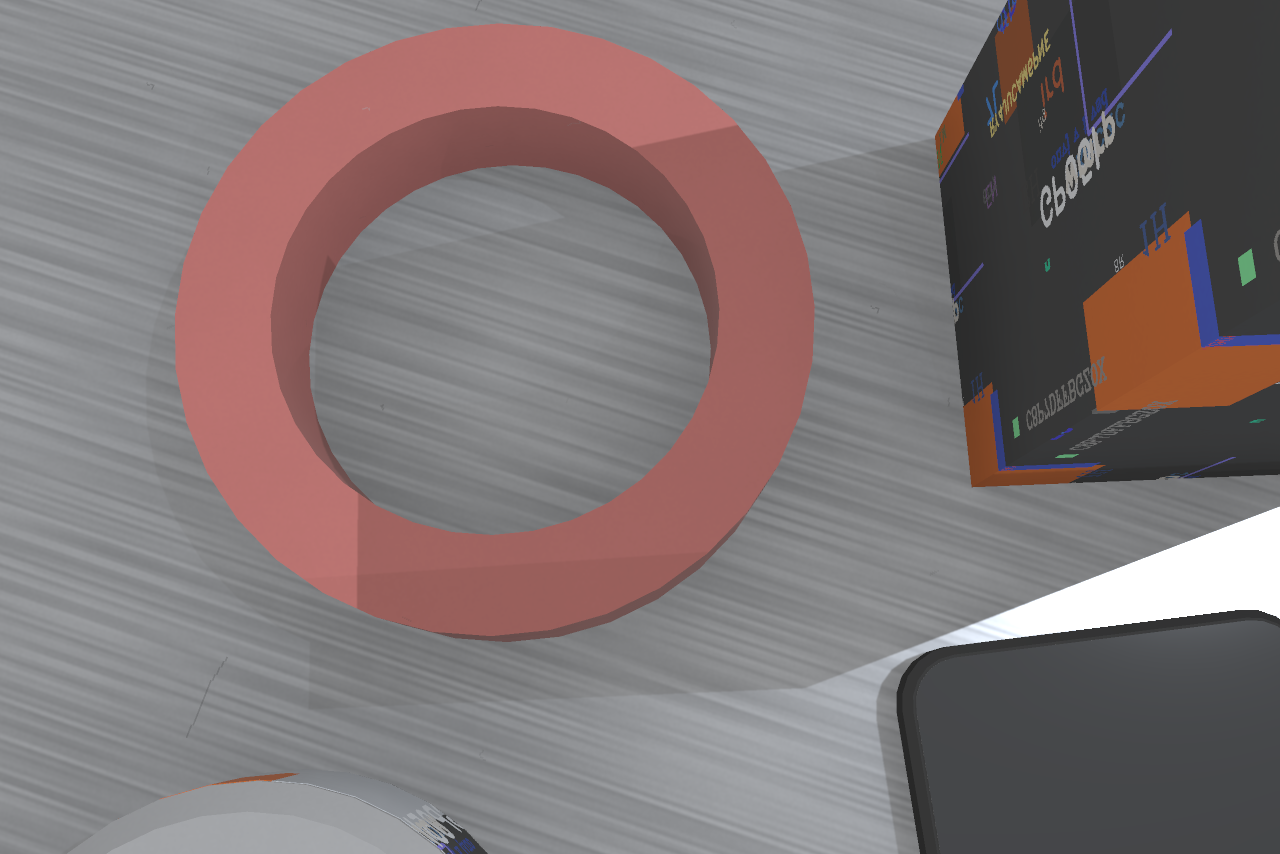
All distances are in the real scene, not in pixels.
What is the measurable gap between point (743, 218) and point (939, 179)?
5.0 cm

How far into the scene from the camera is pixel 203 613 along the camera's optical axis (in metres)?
0.212

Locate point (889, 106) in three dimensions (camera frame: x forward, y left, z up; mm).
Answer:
(234, -50, 64)

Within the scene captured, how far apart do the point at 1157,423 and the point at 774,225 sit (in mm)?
71

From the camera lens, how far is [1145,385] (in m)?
0.145

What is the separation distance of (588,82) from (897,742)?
0.423 ft

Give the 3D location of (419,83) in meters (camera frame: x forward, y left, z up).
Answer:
(0.209, 0.039, 0.061)

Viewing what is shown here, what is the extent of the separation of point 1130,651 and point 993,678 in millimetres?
24

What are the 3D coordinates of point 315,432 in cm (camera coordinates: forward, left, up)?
(21.1, 5.8, -0.1)

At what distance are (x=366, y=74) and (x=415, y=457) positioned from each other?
0.227 ft

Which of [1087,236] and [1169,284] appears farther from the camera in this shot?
[1087,236]

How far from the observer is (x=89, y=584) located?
21.3 centimetres

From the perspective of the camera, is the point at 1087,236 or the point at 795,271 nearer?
the point at 1087,236

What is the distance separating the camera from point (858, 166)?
23.1 cm

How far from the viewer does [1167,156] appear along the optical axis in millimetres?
134

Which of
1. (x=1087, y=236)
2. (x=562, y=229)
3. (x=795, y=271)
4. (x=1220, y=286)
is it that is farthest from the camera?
(x=562, y=229)

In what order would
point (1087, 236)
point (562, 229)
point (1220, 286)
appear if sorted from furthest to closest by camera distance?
point (562, 229) → point (1087, 236) → point (1220, 286)

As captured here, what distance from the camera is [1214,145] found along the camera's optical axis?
12.4cm

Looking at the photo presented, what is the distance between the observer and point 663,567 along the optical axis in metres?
0.190

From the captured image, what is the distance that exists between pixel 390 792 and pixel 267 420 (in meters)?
0.065

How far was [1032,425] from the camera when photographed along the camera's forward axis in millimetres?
183

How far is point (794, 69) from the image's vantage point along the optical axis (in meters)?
0.236
